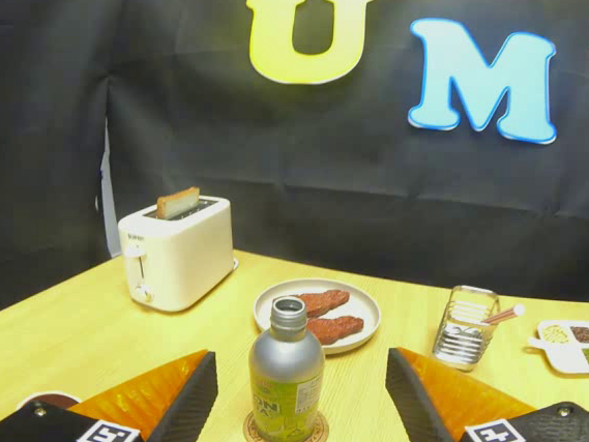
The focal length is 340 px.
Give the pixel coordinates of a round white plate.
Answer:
(269,301)

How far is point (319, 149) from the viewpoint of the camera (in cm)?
76.0

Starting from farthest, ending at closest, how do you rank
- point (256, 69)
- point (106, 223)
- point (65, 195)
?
point (106, 223) → point (65, 195) → point (256, 69)

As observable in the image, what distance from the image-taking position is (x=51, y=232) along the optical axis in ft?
2.998

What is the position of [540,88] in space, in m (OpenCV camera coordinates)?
(0.516, -0.323, 0.521)

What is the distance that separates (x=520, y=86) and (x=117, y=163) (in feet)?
3.975

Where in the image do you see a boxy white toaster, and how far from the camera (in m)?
[176,252], 0.522 m

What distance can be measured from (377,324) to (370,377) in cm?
9.5

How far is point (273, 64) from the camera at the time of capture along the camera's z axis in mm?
749

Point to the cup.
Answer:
[50,398]

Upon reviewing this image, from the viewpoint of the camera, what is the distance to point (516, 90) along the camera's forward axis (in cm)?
54.8

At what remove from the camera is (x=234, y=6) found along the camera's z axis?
746 millimetres

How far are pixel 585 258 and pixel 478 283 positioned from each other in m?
0.279

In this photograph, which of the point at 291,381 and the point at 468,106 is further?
the point at 468,106

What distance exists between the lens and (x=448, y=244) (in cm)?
69.0

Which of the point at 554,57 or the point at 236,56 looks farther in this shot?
the point at 236,56

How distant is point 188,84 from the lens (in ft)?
2.822

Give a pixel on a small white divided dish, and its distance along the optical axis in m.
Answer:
(576, 345), 0.361 m

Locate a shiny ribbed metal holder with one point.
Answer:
(465, 327)

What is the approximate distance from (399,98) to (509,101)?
9.60 inches

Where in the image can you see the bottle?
[286, 381]

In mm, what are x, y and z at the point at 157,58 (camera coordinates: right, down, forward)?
(-429, -581, 884)

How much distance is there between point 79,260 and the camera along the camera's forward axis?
1032 millimetres
